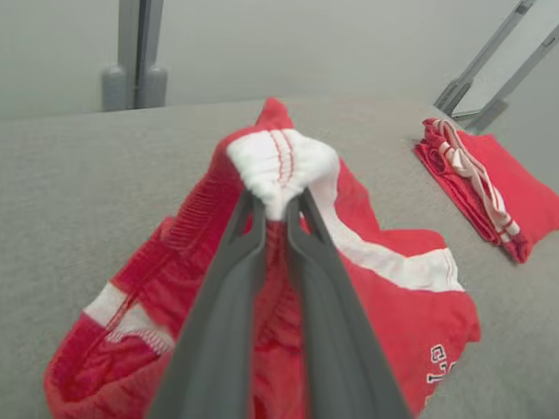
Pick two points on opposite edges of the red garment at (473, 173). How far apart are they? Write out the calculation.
Actual size: about 17.9 cm
Edges: (425, 130), (543, 236)
Apparent size = sqrt((543 - 425)^2 + (236 - 130)^2) = 159 px
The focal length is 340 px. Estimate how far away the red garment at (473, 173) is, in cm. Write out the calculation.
Distance from the camera = focal length * actual size / apparent size = 340 * 17.9 / 159 = 38.3 cm
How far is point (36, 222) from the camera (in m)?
0.225
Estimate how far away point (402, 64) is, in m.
0.962
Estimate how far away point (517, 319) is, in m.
0.302
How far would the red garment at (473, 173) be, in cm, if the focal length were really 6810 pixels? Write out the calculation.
Distance from the camera = focal length * actual size / apparent size = 6810 * 17.9 / 159 = 766.7 cm
